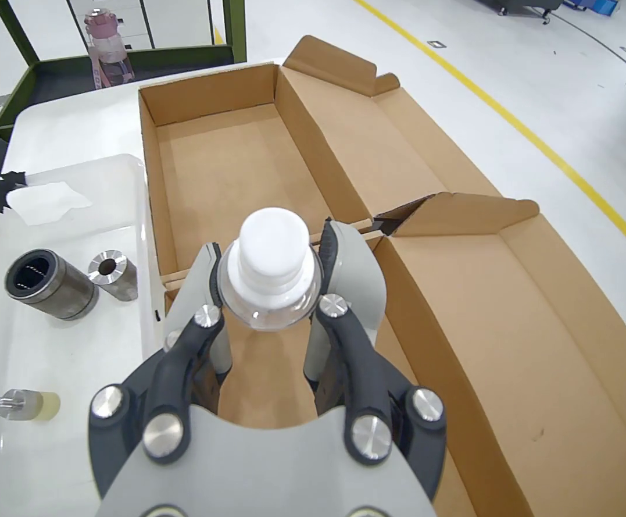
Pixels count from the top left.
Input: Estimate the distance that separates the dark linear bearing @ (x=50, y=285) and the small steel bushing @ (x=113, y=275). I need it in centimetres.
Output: 5.1 centimetres.
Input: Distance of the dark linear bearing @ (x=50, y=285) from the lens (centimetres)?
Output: 21.9 centimetres.
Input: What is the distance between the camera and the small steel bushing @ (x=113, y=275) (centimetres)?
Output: 24.7 centimetres.
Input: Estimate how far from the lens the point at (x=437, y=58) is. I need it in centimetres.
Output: 186.4 centimetres.
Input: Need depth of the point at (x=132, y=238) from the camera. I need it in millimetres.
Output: 320 millimetres.
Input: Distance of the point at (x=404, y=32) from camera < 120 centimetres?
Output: No.
